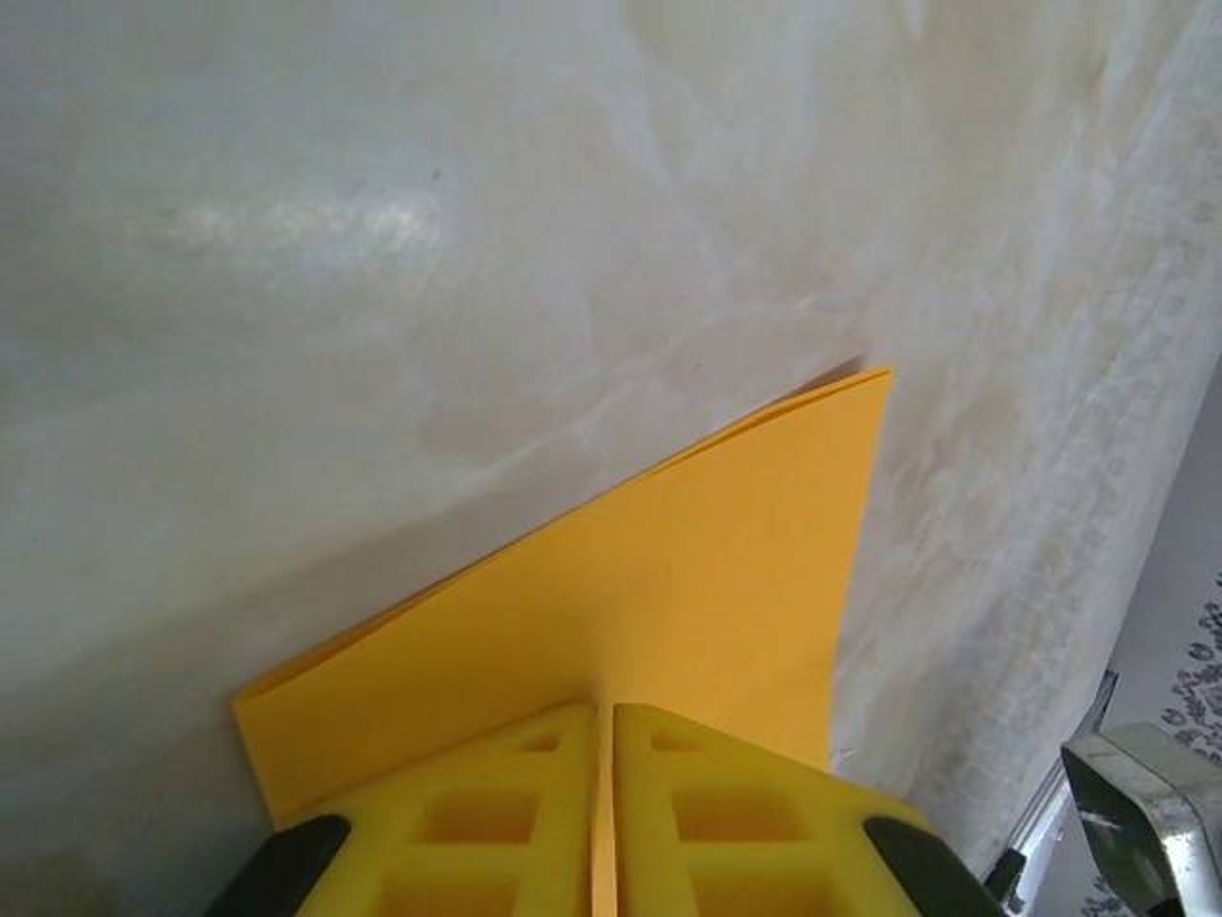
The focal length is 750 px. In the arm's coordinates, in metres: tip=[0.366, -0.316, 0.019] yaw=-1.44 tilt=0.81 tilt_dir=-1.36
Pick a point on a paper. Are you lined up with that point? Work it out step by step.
Paper: pixel (684, 593)
Where the gripper would land, going straight down: (591, 730)
Offset right in the picture ≈ 0.016 m
Offset up in the picture ≈ 0.013 m
Picture right, in the arm's axes = (cos(yaw), sin(yaw)) = (cos(-1.44), sin(-1.44)) = (0.130, -0.991)
Picture up, in the arm's axes = (-sin(yaw), cos(yaw)) = (0.991, 0.130)
Move = offset right · picture right + offset up · picture up = 0.016 · (0.130, -0.991) + 0.013 · (0.991, 0.130) = (0.015, -0.014) m
New position = tip + move = (0.366, -0.316) + (0.015, -0.014) = (0.381, -0.330) m
Length of the move = √(0.015² + (-0.014)²) = 0.021 m
Lined up (within 0.02 m)? 0.021 ≥ 0.02, so no
